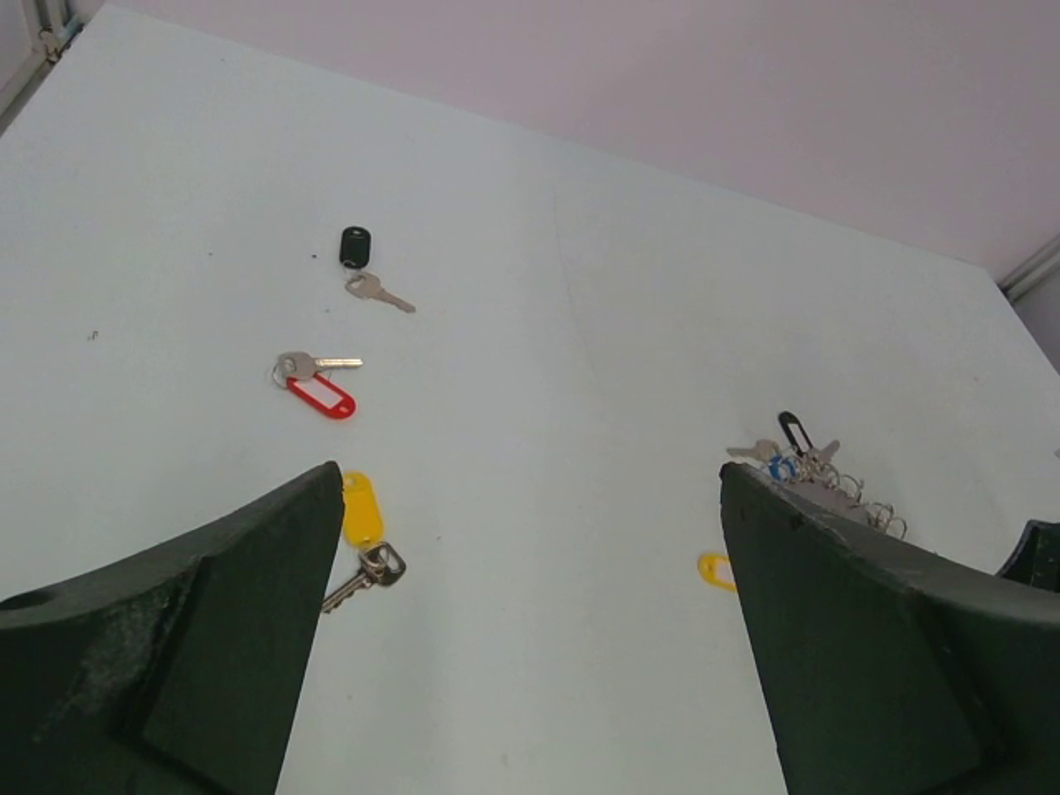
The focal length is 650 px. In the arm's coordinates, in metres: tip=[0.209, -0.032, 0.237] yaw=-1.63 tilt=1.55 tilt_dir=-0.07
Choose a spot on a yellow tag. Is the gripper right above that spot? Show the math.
Yellow tag: at (361, 520)
Going straight down, the gripper lands at: (378, 712)
Offset right in the picture ≈ -0.025 m
Offset up in the picture ≈ 0.101 m
Picture right, in the arm's axes = (cos(yaw), sin(yaw)) = (cos(-1.63), sin(-1.63)) = (-0.059, -0.998)
Picture up, in the arm's axes = (-sin(yaw), cos(yaw)) = (0.998, -0.059)
Move = offset right × picture right + offset up × picture up = -0.025 × (-0.059, -0.998) + 0.101 × (0.998, -0.059) = (0.102, 0.019) m
Goal = tip + move = (0.209, -0.032) + (0.102, 0.019) = (0.311, -0.013) m
Length of the move = √(0.102² + 0.019²) = 0.104 m
Lined up (within 0.02 m)? 0.104 ≥ 0.02, so no
